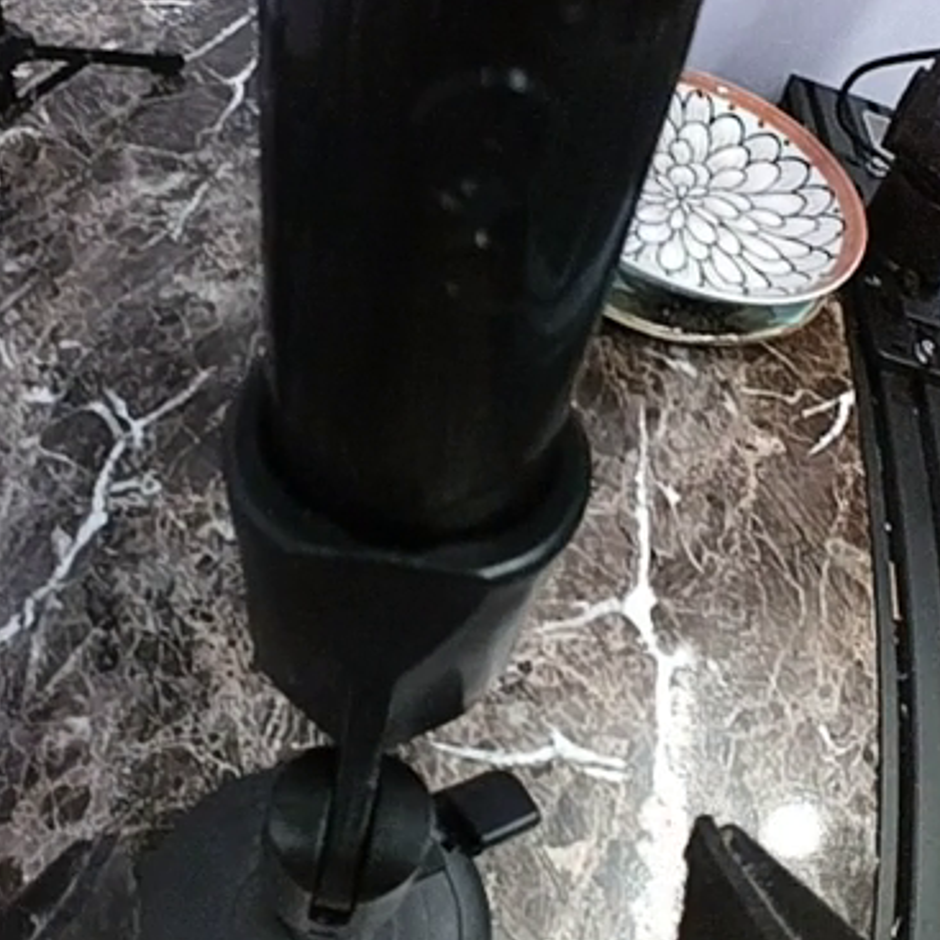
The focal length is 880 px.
Q: Which wording, closer to or farther from, turns 'the clip at (405,544) is ___ the lens than the mic at (477,134)' into an incorrect statement?
A: closer to
Q: With only the camera's flash lighting them and equally reflective surfaces, which should I tell someone will look dimmer, the clip at (405,544) or the mic at (477,134)?
A: the clip
